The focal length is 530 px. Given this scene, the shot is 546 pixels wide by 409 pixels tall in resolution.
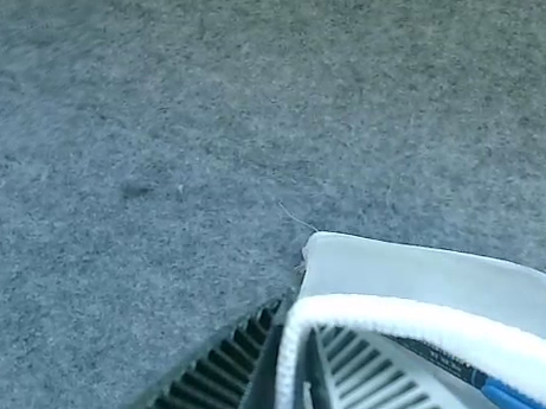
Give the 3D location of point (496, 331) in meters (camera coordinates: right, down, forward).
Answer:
(0.043, 0.025, 0.100)

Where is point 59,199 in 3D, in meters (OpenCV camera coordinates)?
(-0.129, -0.003, 0.337)

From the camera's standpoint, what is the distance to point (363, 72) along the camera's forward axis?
34.8cm

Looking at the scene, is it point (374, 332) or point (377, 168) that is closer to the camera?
point (374, 332)

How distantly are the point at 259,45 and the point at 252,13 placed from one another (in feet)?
0.089

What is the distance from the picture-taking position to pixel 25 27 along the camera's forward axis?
0.392 metres

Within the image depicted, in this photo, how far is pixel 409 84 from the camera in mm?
340

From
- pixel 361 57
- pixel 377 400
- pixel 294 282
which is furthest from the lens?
pixel 361 57

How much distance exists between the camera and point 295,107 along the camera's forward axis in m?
0.343

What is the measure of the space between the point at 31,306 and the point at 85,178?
82 mm

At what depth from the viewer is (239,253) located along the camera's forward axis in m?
0.310

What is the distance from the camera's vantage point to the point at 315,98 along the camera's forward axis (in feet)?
1.129

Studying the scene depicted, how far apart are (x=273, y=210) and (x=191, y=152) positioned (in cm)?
6.6

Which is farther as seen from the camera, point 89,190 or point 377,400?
point 89,190

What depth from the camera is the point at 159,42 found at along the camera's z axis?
0.375 m

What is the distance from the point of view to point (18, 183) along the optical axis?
13.58 inches

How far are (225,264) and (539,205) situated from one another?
185 mm
